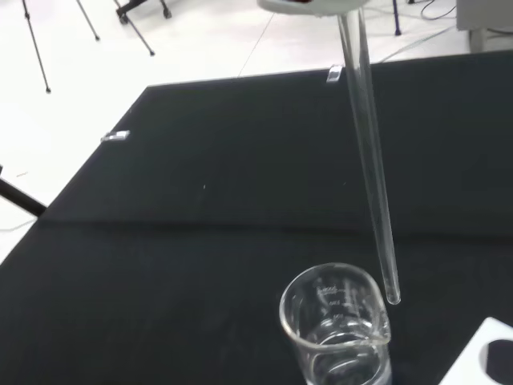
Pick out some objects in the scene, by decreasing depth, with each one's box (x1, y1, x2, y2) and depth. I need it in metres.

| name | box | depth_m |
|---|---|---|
| glass beaker | [279, 263, 391, 385] | 0.381 |
| white board with hole | [440, 318, 513, 385] | 0.279 |

